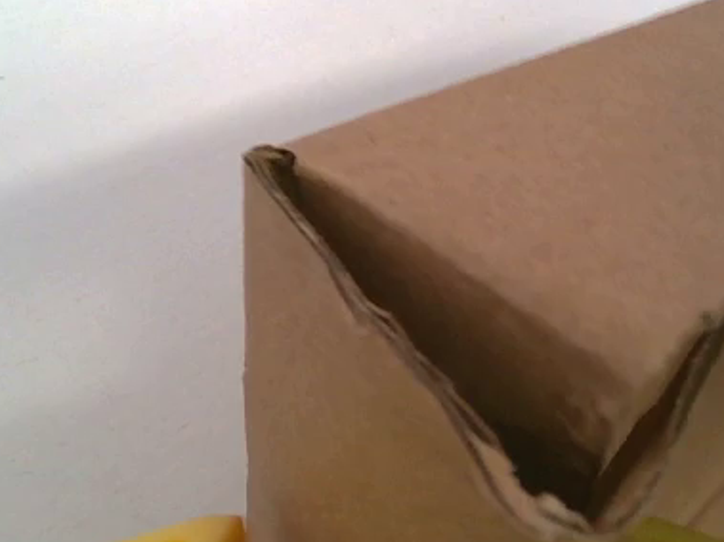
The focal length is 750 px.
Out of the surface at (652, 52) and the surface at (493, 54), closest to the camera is the surface at (652, 52).
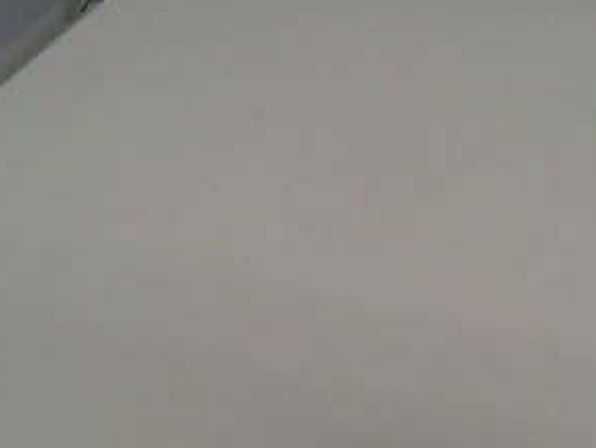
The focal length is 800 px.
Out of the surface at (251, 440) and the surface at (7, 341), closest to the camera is the surface at (251, 440).
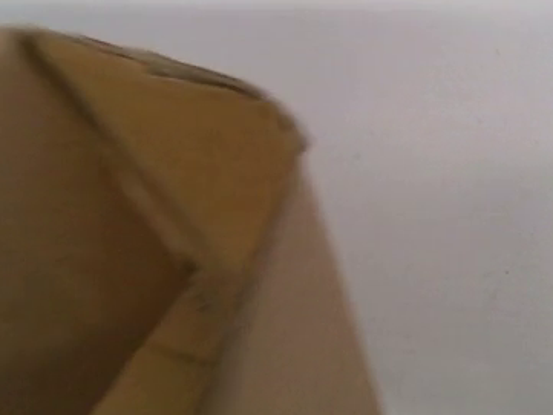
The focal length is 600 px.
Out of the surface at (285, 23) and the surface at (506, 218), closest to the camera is the surface at (506, 218).
